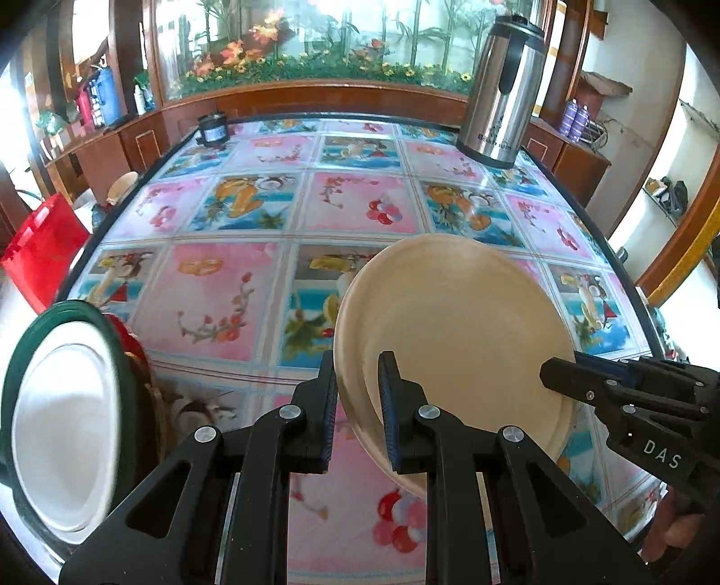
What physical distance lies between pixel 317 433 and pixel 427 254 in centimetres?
11.1

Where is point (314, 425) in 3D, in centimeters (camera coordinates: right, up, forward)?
(-1.2, -3.9, 7.5)

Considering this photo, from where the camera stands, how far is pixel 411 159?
0.405m

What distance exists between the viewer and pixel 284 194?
1.055ft

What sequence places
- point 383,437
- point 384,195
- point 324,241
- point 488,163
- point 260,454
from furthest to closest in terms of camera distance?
1. point 488,163
2. point 384,195
3. point 324,241
4. point 383,437
5. point 260,454

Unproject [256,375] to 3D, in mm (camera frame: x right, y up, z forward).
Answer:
(-72, -58, 186)

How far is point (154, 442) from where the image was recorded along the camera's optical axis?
0.344ft

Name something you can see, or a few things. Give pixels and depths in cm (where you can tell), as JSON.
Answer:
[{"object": "red bag", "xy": [41, 248]}, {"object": "beige plate", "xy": [455, 333], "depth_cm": 15.4}, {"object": "steel thermos jug", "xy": [500, 90], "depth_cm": 30.8}, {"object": "fruit-patterned table", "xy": [252, 288], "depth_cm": 23.2}]

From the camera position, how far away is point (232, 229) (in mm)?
277

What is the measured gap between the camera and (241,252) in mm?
257

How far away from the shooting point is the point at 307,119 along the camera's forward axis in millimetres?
498

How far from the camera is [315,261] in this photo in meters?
0.255

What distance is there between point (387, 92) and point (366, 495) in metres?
1.274

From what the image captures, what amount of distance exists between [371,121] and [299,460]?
60.1 centimetres

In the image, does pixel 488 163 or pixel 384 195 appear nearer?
pixel 384 195

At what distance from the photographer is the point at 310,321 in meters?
0.216

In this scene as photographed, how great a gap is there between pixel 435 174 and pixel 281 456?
412 mm
